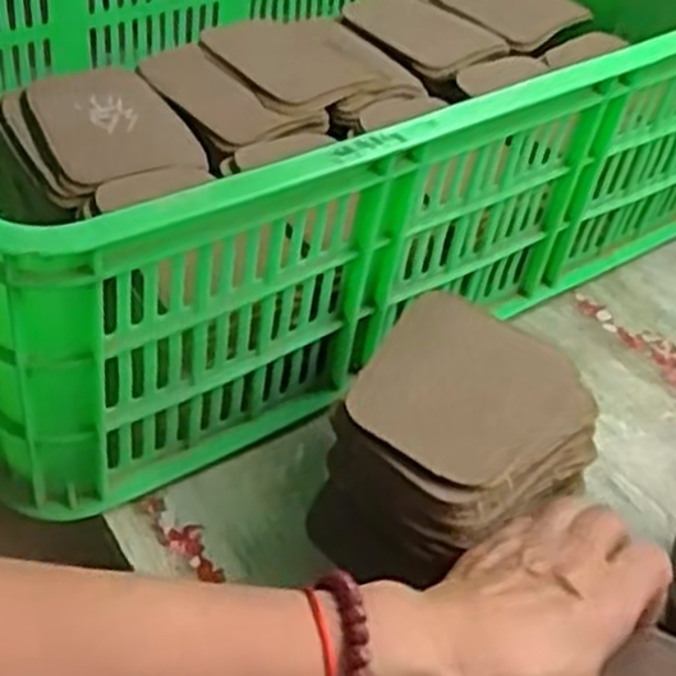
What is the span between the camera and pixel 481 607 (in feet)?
1.299

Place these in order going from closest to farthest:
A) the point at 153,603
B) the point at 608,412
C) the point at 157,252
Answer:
the point at 153,603 → the point at 157,252 → the point at 608,412

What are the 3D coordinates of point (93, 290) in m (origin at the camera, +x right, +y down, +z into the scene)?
(-0.107, -0.021, 0.411)

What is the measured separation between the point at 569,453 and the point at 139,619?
0.250 metres

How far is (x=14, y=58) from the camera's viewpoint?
793mm

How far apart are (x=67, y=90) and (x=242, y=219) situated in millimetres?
265

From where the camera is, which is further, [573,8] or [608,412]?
[573,8]

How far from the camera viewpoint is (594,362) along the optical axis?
0.668m

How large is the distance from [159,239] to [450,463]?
166 millimetres

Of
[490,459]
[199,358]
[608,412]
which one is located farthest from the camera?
[608,412]

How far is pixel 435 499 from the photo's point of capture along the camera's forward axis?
45.1 cm

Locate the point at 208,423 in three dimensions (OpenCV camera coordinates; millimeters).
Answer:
(-74, 47, 548)

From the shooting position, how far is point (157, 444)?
528 millimetres

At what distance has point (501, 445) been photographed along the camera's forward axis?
0.460 meters

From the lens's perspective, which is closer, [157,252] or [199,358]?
[157,252]

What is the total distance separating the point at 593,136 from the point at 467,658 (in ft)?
1.147

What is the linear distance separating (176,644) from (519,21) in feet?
2.126

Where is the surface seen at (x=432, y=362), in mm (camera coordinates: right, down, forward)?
(44, 10, 475)

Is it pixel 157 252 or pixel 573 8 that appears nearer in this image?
pixel 157 252

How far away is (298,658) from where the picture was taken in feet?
1.134

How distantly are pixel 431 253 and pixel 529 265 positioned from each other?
0.379 feet

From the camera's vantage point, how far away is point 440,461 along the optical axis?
1.477ft

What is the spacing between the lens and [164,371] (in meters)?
0.496
